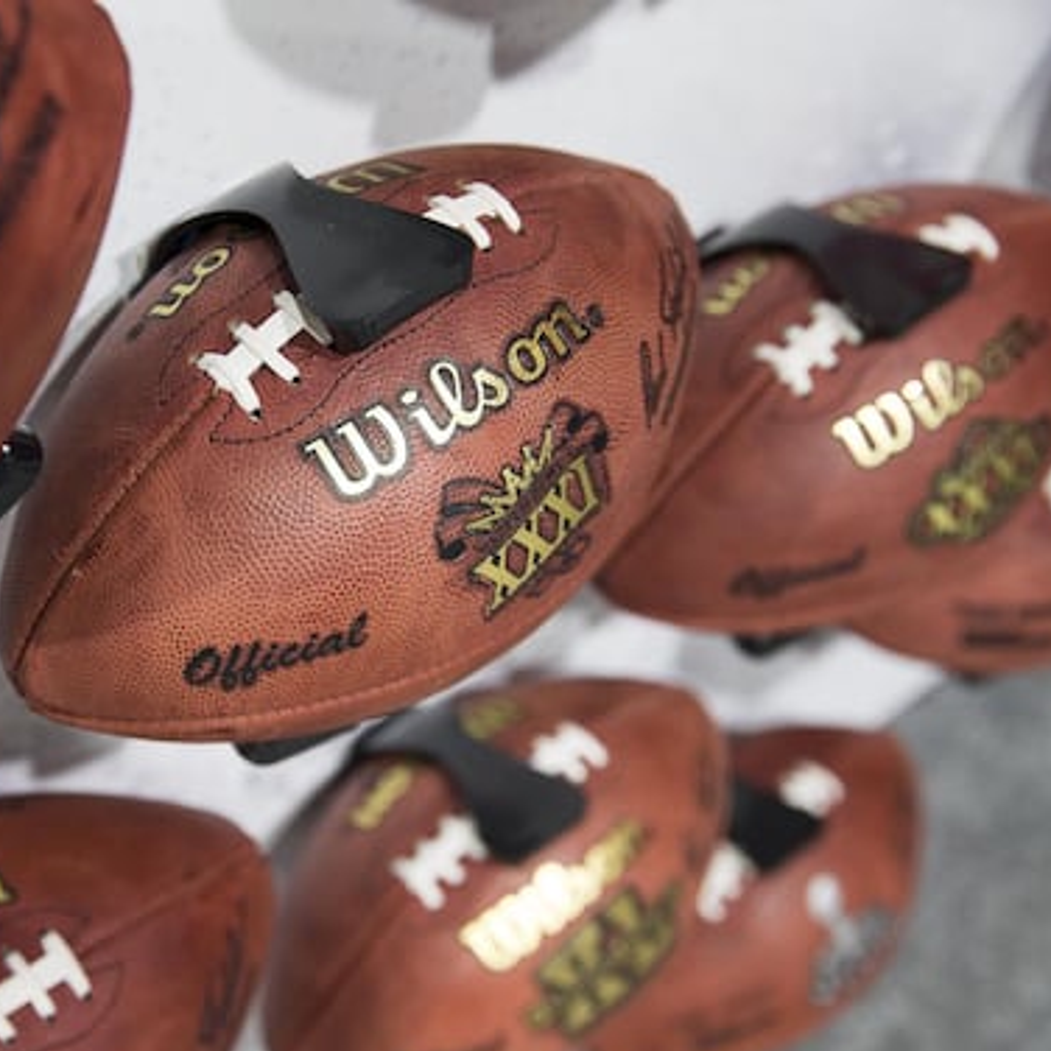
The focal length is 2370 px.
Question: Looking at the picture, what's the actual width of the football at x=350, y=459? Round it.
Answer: Roughly 17 centimetres

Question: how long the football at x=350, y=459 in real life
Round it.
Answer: Roughly 27 centimetres

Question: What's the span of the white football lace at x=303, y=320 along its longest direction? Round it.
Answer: Roughly 11 centimetres

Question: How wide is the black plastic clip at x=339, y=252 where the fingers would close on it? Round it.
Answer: Roughly 4 centimetres

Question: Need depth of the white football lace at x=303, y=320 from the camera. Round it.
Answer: Roughly 78 centimetres

